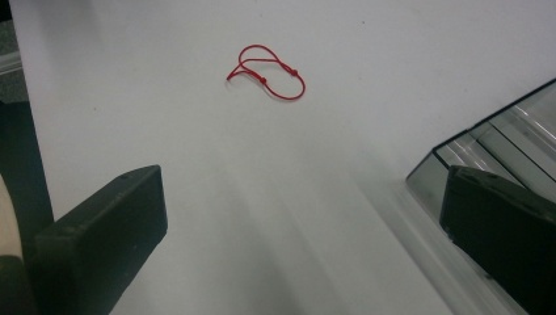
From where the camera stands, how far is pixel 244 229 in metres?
0.160

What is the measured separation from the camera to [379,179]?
0.176 metres

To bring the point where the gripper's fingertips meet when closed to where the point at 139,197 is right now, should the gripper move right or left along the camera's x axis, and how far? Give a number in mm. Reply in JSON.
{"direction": "left", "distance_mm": 46}

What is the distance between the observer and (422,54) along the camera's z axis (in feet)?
0.758

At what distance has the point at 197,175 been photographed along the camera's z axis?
0.573 feet

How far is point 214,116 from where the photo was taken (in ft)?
0.644

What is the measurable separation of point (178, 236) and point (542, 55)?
0.309 metres

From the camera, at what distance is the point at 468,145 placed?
182 millimetres

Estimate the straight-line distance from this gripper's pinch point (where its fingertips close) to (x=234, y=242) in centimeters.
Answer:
6.8

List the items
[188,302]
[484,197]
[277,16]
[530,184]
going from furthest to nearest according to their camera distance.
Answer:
[277,16] > [530,184] > [188,302] > [484,197]

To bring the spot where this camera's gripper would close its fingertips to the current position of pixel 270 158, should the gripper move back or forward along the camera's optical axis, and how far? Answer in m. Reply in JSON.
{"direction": "forward", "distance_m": 0.069}

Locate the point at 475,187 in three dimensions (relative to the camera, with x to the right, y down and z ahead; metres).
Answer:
(0.054, 0.008, 0.077)

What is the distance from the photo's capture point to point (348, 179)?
17.6 centimetres

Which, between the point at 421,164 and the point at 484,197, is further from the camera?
the point at 421,164

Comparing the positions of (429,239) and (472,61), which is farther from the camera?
(472,61)

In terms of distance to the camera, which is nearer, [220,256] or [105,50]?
[220,256]

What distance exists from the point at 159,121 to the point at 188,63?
5.6 cm

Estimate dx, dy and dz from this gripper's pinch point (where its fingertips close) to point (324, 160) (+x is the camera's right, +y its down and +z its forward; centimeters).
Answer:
(2.1, -0.4, 6.9)

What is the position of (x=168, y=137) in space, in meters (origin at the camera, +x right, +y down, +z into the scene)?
(-0.072, -0.013, 0.187)

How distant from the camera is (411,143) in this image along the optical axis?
189 millimetres

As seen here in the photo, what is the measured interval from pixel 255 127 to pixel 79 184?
0.113m

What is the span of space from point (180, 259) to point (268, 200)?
0.187 ft

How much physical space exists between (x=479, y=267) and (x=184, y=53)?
0.795ft

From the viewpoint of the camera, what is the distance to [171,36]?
23.5cm

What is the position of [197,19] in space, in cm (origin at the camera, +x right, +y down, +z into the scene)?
(-6.9, -11.9, 24.6)

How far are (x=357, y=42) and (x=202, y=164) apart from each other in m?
0.162

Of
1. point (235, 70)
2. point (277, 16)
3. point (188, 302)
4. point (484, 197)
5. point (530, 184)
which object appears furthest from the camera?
point (277, 16)
